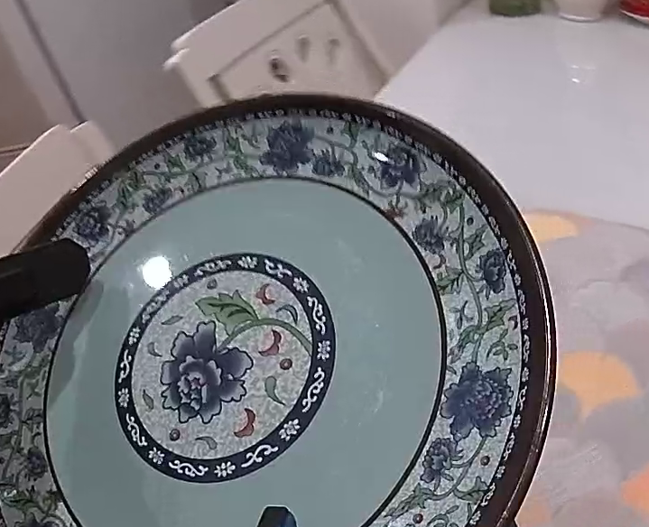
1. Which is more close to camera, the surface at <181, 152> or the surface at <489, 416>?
surface at <489, 416>
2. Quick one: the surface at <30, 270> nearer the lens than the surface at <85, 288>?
yes
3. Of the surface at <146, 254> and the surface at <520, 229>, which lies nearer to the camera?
surface at <520, 229>
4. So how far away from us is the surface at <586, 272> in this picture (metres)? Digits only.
0.379
